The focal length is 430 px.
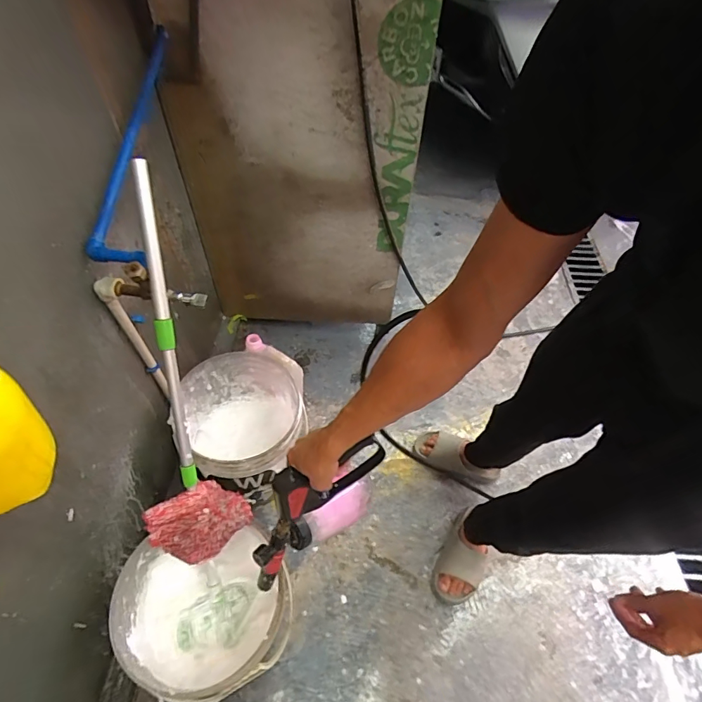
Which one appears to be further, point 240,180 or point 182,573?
point 240,180

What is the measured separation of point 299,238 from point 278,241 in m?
0.066

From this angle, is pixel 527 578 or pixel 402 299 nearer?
pixel 527 578

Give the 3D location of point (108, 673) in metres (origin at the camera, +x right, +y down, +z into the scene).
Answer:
(-0.533, 0.706, 0.951)

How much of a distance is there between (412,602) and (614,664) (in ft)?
1.765

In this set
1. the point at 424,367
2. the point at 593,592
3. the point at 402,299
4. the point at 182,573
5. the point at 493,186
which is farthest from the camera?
the point at 493,186

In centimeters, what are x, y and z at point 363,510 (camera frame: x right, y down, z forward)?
(2.6, 32.0, 87.1)

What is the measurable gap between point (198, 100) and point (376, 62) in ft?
1.297

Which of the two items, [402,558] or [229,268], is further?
[229,268]

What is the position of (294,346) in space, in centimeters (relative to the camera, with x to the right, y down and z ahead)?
(-20.8, -1.5, 160.8)

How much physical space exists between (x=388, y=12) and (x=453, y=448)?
44.01 inches

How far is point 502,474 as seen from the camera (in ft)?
4.515

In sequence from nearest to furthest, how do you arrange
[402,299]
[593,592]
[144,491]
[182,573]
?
[182,573] < [144,491] < [593,592] < [402,299]

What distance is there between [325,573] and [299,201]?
102.5 cm

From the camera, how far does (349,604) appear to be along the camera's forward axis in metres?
1.140

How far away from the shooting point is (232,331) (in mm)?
1562

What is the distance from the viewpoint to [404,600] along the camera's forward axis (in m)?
1.154

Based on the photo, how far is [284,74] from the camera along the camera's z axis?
92.2 cm

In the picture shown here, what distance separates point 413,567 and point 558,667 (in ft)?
1.371

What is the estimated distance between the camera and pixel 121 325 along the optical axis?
89.2 centimetres

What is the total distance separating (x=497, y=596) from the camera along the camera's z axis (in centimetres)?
117.9

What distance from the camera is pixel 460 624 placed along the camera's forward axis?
1.129m

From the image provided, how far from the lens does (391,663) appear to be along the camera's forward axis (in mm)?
1069
